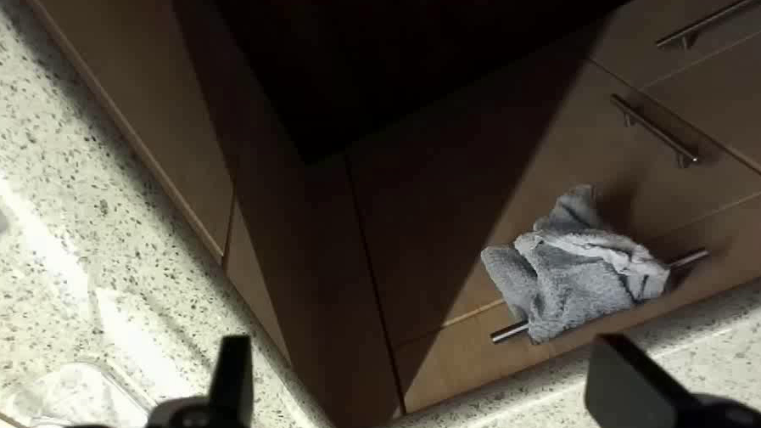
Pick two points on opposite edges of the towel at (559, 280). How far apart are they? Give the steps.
True span ≈ 12.9 cm
Edge pixels: (513, 314), (623, 236)
Span in the image = √((623 − 513)² + (314 − 236)²) = 135 px
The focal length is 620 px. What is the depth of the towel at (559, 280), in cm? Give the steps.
Distance = focal length × true span / span in the image = 620 × 12.9 / 135 = 59.2 cm
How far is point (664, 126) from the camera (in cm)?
74.9
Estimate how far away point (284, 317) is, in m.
0.633
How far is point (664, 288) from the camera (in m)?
0.555
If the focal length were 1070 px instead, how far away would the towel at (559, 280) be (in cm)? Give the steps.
Distance = focal length × true span / span in the image = 1070 × 12.9 / 135 = 102.2 cm
